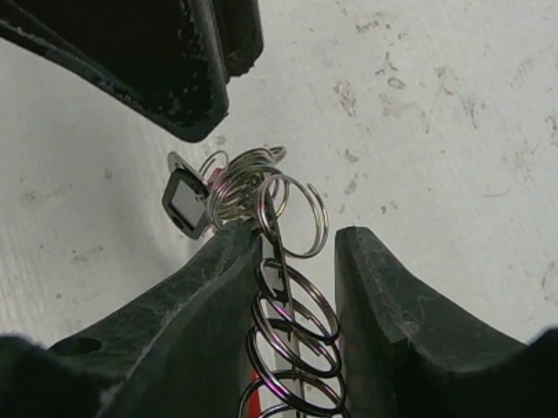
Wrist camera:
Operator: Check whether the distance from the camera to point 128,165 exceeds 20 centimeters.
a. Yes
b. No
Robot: a
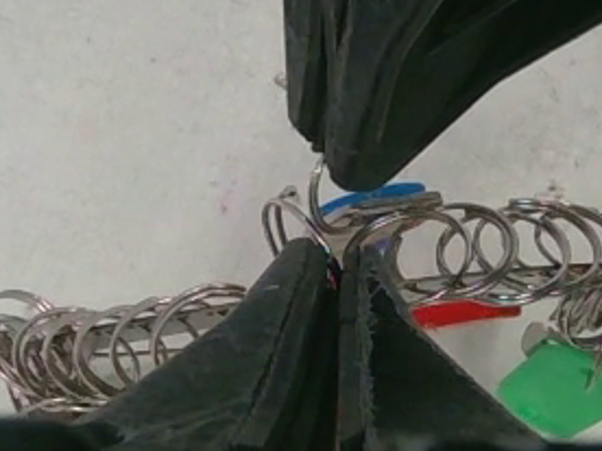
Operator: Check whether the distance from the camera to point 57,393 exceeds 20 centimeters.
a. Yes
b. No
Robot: a
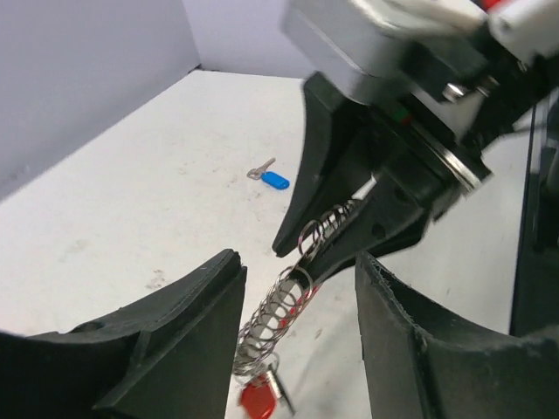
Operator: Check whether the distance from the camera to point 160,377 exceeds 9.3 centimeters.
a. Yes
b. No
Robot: b
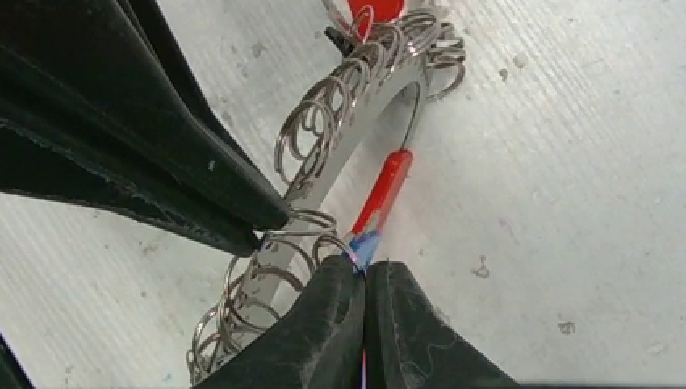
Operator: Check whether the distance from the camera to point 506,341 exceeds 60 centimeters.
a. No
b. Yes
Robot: a
